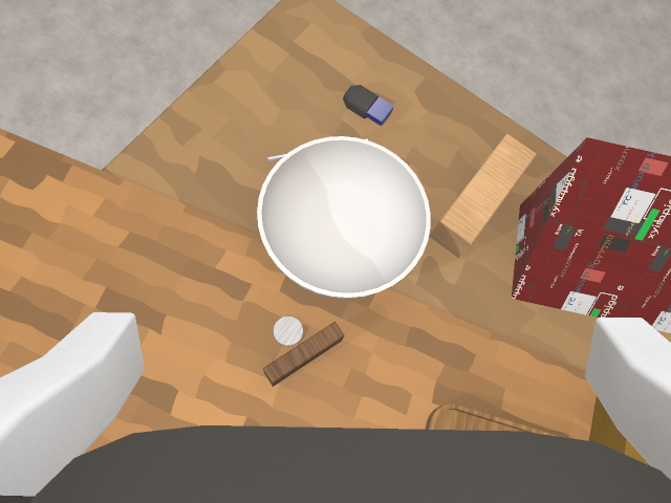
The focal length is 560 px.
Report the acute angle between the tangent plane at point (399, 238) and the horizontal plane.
40°
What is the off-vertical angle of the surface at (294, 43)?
90°
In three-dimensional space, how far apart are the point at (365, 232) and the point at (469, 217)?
2.9 inches
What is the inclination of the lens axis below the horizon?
70°
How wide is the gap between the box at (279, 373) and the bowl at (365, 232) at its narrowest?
0.6 inches
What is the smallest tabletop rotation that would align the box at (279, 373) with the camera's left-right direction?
34°
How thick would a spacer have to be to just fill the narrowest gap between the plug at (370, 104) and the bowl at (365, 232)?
1.5 inches
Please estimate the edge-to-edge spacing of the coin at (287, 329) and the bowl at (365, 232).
1.0 inches
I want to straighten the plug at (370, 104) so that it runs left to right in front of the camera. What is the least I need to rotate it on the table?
34°
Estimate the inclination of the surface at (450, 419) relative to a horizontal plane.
0°
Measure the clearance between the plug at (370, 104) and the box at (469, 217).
3.2 inches
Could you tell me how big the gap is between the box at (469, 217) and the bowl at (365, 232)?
0.3 inches
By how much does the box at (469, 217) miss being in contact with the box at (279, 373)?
4.0 inches
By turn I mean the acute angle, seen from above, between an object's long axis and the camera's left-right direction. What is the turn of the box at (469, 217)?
53°
